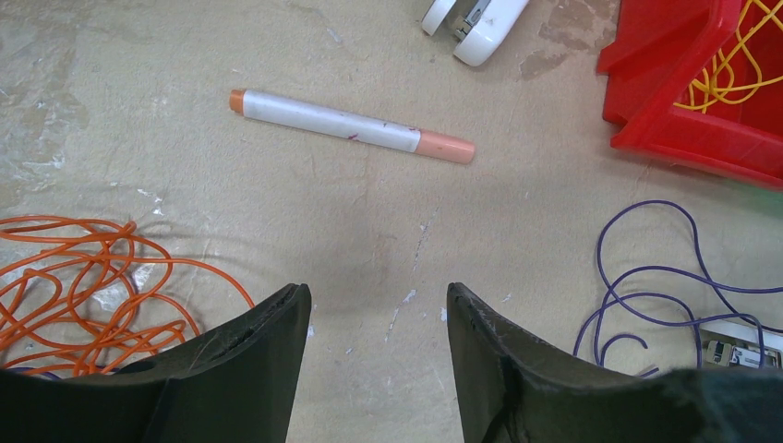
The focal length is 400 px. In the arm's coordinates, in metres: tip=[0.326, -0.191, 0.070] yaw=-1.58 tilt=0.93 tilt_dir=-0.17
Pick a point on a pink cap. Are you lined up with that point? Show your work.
Pink cap: at (441, 147)
Spot straight below the gripper: (358, 282)
Gap right in the picture: about 0.041 m
Gap up in the picture: about 0.069 m
Picture right, in the arm's axes = (cos(yaw), sin(yaw)) = (cos(-1.58), sin(-1.58)) = (-0.009, -1.000)
Picture up, in the arm's axes = (-sin(yaw), cos(yaw)) = (1.000, -0.009)
Move = gap right * picture right + gap up * picture up = 0.041 * (-0.009, -1.000) + 0.069 * (1.000, -0.009) = (0.069, -0.042) m
Target = tip + move = (0.326, -0.191) + (0.069, -0.042) = (0.395, -0.233) m
Length of the move = sqrt(0.069^2 + (-0.042)^2) = 0.081 m
Lined up (within 0.02 m)? 0.081 >= 0.02, so no
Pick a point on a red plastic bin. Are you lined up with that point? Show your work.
Red plastic bin: at (724, 142)
Spot straight below the gripper: (358, 282)
Gap right in the picture: about 0.185 m
Gap up in the picture: about 0.073 m
Picture right, in the arm's axes = (cos(yaw), sin(yaw)) = (cos(-1.58), sin(-1.58)) = (-0.009, -1.000)
Picture up, in the arm's axes = (-sin(yaw), cos(yaw)) = (1.000, -0.009)
Move = gap right * picture right + gap up * picture up = 0.185 * (-0.009, -1.000) + 0.073 * (1.000, -0.009) = (0.071, -0.186) m
Target = tip + move = (0.326, -0.191) + (0.071, -0.186) = (0.397, -0.377) m
Length of the move = sqrt(0.071^2 + (-0.186)^2) = 0.199 m
Lined up (within 0.02 m)? 0.199 >= 0.02, so no
